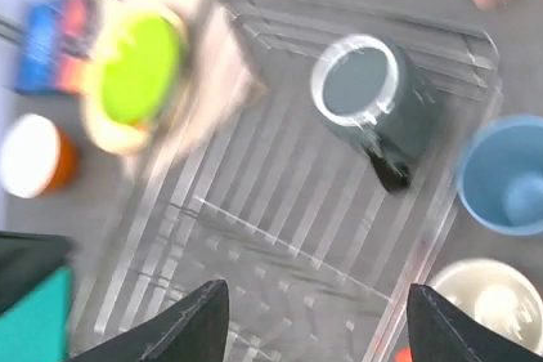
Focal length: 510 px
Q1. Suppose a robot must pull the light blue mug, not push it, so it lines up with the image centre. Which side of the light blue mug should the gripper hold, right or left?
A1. left

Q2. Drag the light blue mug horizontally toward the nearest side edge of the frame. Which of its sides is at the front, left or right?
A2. right

